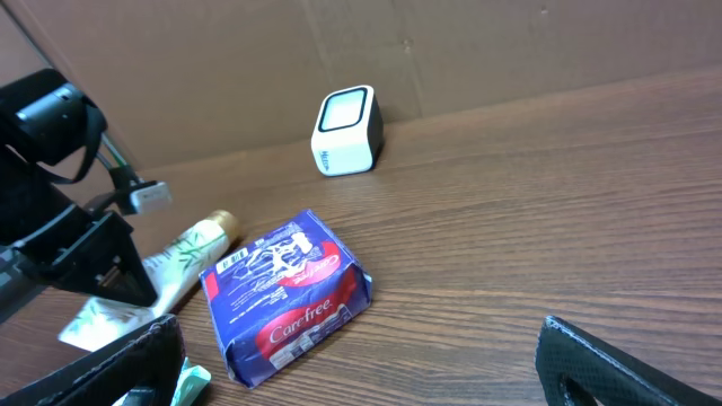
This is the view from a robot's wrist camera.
Query: What's the camera's distance to point column 612, row 249? Give it in millimeters.
Result: 290 millimetres.
Query: Depth of point column 654, row 352 from the viewer? Give it in millimeters.
Result: 221 millimetres.
Query: What distance separates point column 182, row 351 from the camera? Give it in millimeters.
Result: 97 millimetres.
Query: At what distance from the camera does point column 58, row 381 appear? Give it in millimeters.
Result: 61 millimetres.
